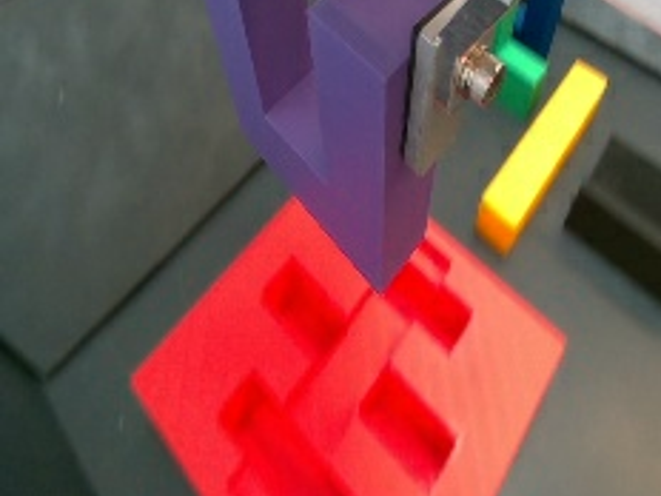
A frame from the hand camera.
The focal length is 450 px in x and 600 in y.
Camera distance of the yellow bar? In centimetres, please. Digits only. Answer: 41.3
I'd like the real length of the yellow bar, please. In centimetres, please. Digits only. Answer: 20.3
